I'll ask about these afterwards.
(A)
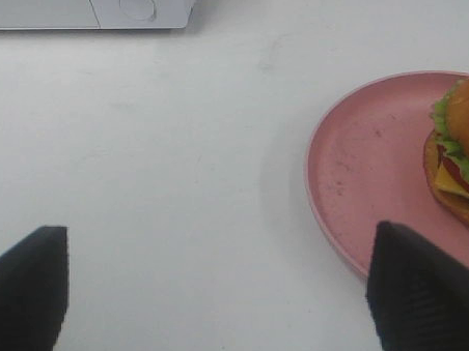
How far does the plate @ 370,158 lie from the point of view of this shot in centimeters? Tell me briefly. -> Looks like 42.1 cm.
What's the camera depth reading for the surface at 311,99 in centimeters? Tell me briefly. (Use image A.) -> Estimated at 46.4 cm.
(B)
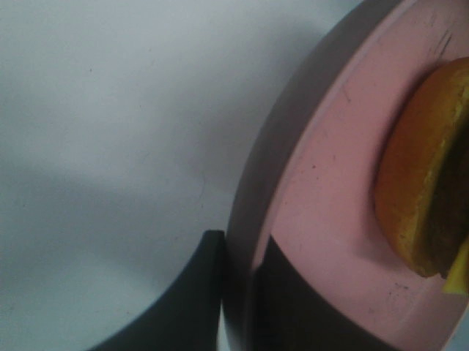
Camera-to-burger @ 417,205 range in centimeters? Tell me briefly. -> Depth: 13.0 cm.
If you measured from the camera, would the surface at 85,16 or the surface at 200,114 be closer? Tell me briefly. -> It looks like the surface at 85,16 is nearer.
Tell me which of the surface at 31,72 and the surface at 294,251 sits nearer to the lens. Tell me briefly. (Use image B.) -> The surface at 294,251 is nearer.
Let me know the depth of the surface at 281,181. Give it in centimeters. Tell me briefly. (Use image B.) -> Depth: 8.2 cm.
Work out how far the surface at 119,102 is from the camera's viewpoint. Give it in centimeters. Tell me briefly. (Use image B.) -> It's about 19.0 cm away.
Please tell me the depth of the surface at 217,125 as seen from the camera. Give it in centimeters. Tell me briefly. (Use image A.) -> It's roughly 45.7 cm from the lens.
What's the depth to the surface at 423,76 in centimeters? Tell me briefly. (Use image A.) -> 43.3 cm.
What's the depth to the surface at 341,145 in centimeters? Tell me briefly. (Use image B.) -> Looks like 12.8 cm.
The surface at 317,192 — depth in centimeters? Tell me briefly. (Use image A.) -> Close to 40.4 cm.
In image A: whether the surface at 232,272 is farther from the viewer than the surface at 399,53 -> no
